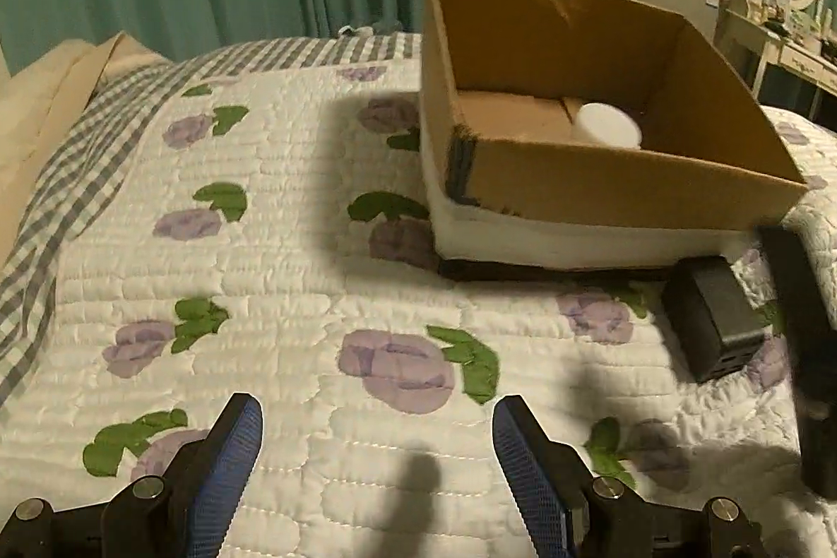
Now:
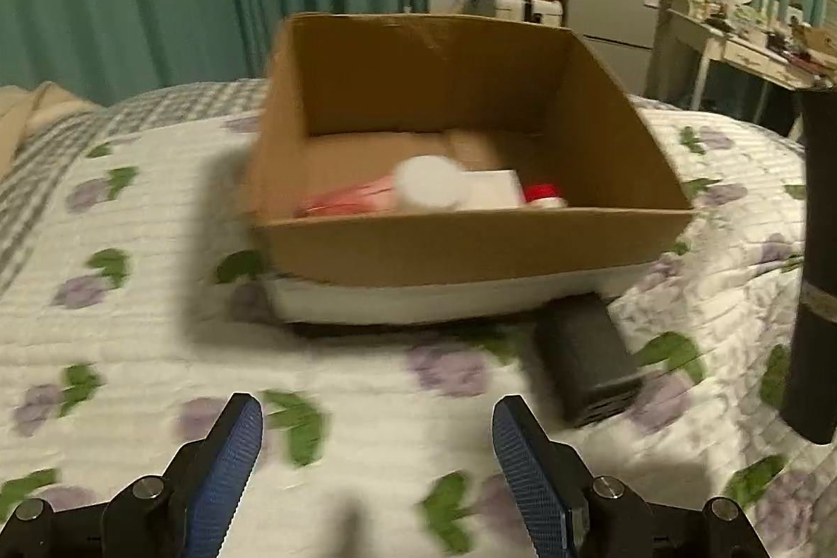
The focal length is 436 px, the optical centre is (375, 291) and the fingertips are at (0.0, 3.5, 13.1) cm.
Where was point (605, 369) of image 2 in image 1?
[733, 323]
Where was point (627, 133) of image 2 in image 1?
[741, 111]
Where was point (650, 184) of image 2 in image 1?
[763, 158]
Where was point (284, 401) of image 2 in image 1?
[449, 337]
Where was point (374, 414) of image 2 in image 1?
[534, 356]
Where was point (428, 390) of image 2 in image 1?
[580, 336]
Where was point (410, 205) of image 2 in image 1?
[592, 139]
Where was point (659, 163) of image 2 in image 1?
[772, 139]
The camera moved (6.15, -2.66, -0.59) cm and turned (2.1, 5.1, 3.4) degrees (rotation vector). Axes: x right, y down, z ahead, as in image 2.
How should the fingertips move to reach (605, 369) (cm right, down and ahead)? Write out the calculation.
Match in image 1: (733, 323)
Lens distortion: too large to triangulate
Depth ~ 19.7 cm
Right of the camera ~ 11.7 cm
Down from the camera ~ 4.0 cm
From the fingertips = (right, down, depth) - fingertips = (11.7, 4.0, 19.7) - (0.0, 3.5, 13.1) = (11.7, 0.5, 6.6) cm
Between the fingers? no
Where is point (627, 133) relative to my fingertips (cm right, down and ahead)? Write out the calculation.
Match in image 1: (741, 111)
Lens distortion: too large to triangulate
Depth ~ 22.7 cm
Right of the camera ~ 15.8 cm
Down from the camera ~ -9.9 cm
From the fingertips = (right, down, depth) - fingertips = (15.8, -9.9, 22.7) - (0.0, 3.5, 13.1) = (15.8, -13.4, 9.6) cm
Between the fingers? no
